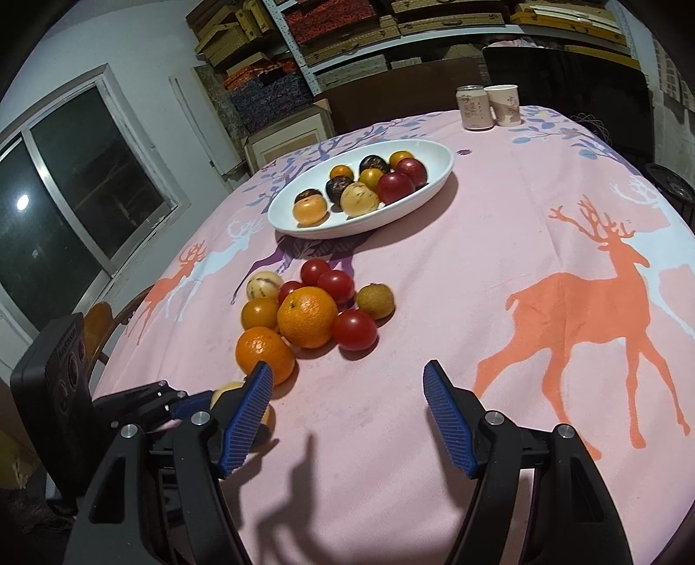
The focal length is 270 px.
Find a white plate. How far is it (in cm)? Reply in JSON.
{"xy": [435, 155], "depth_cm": 31.7}
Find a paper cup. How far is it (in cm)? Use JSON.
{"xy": [503, 97], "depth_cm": 33.6}
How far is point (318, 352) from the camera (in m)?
0.202
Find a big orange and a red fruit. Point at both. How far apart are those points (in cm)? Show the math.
Big orange: at (307, 312), depth ~ 18.6 cm
Red fruit: at (353, 328), depth ~ 17.7 cm
Gap across the image ~ 3.3 cm
Depth gap = 18.6 - 17.7 = 0.9 cm
Straight-line distance = sqrt(gap across the image**2 + depth gap**2) = sqrt(3.3**2 + 0.9**2) = 3.4 cm
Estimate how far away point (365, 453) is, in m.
0.135
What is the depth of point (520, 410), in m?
0.116
